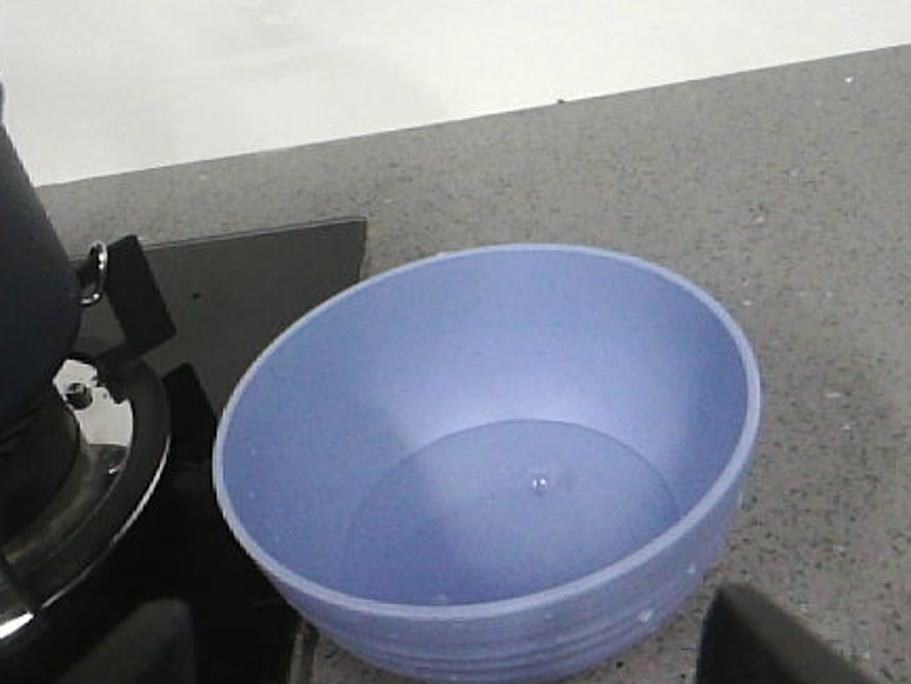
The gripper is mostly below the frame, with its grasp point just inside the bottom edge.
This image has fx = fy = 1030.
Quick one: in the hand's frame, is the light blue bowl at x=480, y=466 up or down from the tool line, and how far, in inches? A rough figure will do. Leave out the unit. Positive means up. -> -3
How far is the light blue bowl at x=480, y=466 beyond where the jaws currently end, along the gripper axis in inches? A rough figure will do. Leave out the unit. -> 9
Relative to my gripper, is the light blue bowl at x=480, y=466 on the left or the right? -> right
